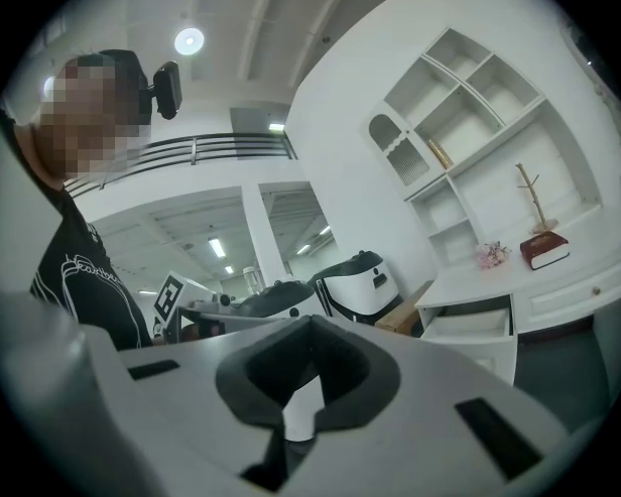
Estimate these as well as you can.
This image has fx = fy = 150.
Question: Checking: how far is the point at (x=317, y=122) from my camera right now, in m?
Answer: Roughly 1.67 m

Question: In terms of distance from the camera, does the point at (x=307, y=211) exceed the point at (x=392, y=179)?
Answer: Yep

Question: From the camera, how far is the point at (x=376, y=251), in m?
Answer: Roughly 1.42 m

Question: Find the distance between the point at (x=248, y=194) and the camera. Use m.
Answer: Roughly 1.71 m

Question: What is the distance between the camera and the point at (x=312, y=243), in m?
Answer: Roughly 5.52 m

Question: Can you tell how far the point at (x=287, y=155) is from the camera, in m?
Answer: Roughly 2.39 m

